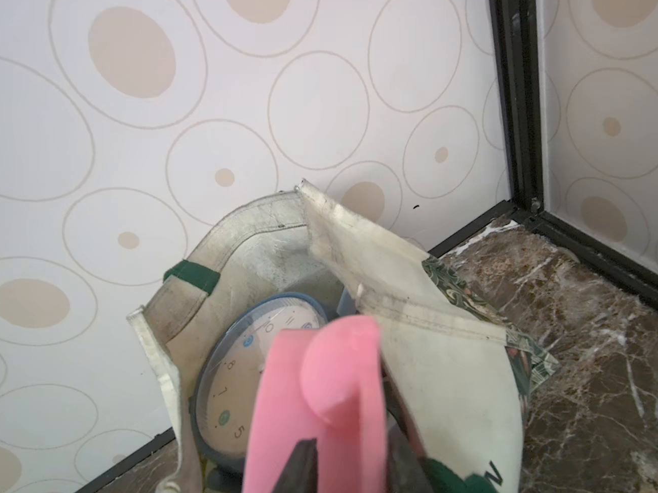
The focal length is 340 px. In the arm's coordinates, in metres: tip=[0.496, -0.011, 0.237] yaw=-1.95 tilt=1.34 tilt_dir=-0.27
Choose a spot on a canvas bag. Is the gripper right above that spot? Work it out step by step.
Canvas bag: at (444, 359)
Where the gripper would land: (360, 461)
Error right in the picture ≈ 0.019 m
Error up in the picture ≈ 0.076 m
Picture right, in the arm's axes = (cos(yaw), sin(yaw)) = (cos(-1.95), sin(-1.95)) = (-0.370, -0.929)
Picture up, in the arm's axes = (-sin(yaw), cos(yaw)) = (0.929, -0.370)
Move = error right × picture right + error up × picture up = 0.019 × (-0.370, -0.929) + 0.076 × (0.929, -0.370) = (0.064, -0.046) m
Target = tip + move = (0.496, -0.011) + (0.064, -0.046) = (0.560, -0.057) m
Length of the move = √(0.064² + (-0.046)²) = 0.079 m
Lined up (within 0.02 m)? 0.079 ≥ 0.02, so no
